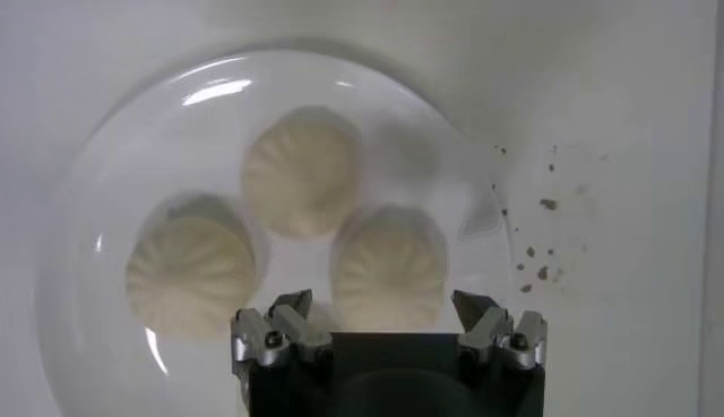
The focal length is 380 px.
> what depth is the plate at (137, 147) at
(in metres) Tell me briefly.
Depth: 0.24 metres.
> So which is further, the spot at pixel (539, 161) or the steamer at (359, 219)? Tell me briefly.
I can't find the steamer in this picture.
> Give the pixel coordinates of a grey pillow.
There isn't a grey pillow in this view.
